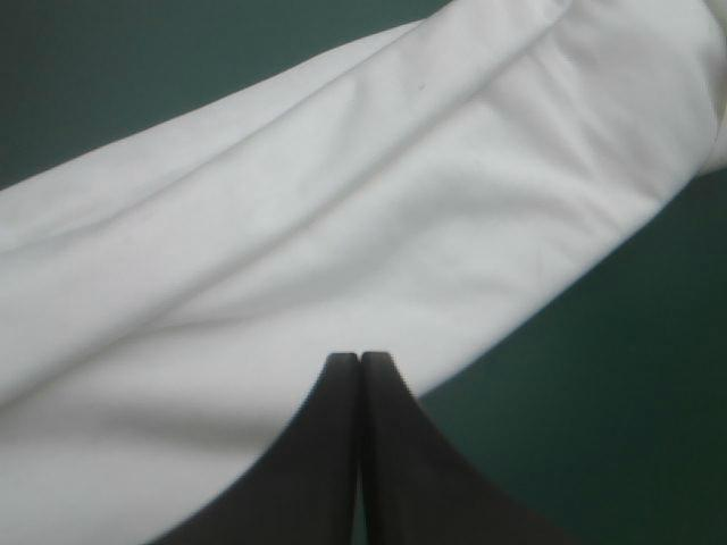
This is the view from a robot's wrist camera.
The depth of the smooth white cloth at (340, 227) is 23.7 centimetres.
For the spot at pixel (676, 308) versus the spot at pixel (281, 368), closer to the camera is the spot at pixel (281, 368).
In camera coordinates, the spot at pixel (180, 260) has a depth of 21.7 centimetres.
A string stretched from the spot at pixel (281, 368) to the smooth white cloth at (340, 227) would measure 6.3 centimetres.
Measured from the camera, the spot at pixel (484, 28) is 28.1 centimetres away.
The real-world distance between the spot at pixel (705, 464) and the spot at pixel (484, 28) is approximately 22.8 centimetres.
